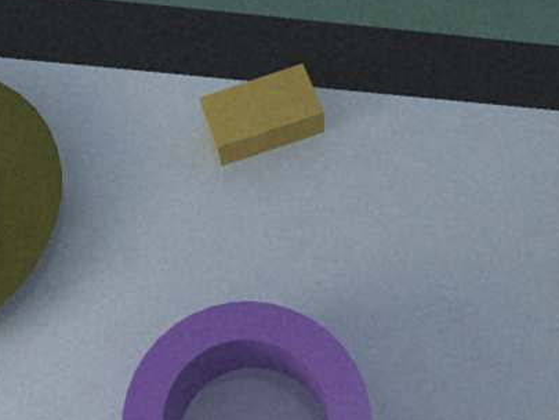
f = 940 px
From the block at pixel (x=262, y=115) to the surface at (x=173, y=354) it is 15.3 cm.
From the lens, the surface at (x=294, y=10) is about 89.0 cm away.
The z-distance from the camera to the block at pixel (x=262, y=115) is 52.8 cm.
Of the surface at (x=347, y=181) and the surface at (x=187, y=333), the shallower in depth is the surface at (x=187, y=333).
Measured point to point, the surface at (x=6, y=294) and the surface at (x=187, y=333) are 11.0 cm apart.
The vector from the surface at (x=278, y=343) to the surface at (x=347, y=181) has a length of 12.4 cm.
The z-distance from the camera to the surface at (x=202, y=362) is 45.7 cm.
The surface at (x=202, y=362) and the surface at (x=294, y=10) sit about 50.9 cm from each other.
